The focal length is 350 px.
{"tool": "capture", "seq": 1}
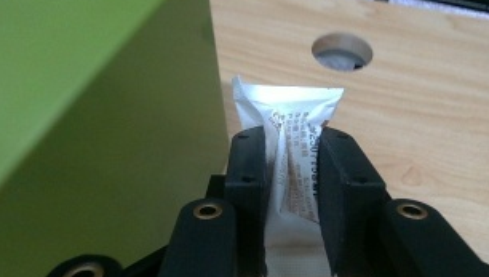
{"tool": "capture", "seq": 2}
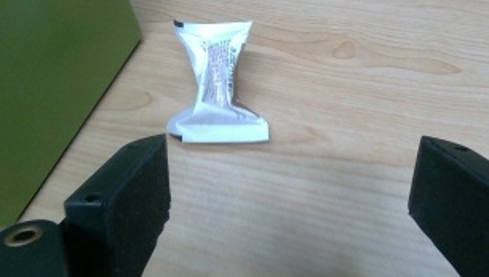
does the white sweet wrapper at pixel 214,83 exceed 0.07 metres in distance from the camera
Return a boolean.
True

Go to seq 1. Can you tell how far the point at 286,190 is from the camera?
0.091 metres

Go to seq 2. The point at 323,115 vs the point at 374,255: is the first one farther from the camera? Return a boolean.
True

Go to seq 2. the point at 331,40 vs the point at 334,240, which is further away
The point at 331,40

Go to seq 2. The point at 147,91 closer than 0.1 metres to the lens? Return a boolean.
False

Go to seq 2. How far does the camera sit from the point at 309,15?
0.206 metres

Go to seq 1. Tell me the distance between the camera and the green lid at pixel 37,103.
0.082 metres

